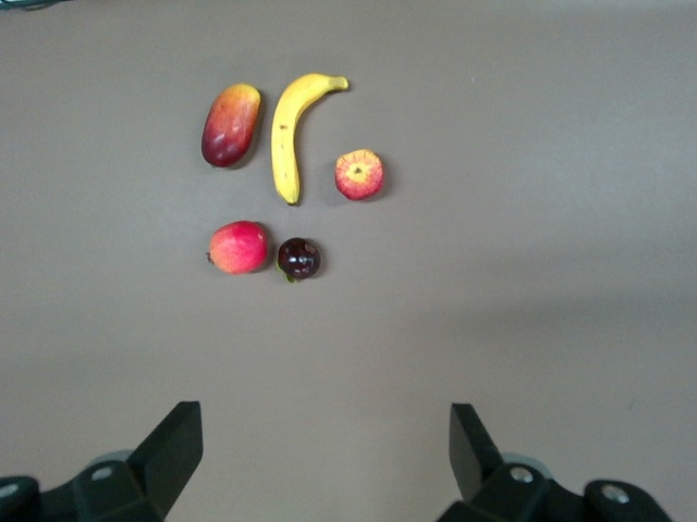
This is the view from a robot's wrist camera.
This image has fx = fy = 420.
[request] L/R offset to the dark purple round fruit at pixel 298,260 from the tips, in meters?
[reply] 0.06 m to the left
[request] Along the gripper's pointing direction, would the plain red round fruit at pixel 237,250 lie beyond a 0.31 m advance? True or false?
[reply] True
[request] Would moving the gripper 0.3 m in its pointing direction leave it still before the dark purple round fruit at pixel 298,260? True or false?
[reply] True
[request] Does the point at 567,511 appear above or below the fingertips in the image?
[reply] Below
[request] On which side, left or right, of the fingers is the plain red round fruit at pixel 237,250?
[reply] Left
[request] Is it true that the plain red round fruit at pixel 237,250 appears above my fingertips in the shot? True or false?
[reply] True
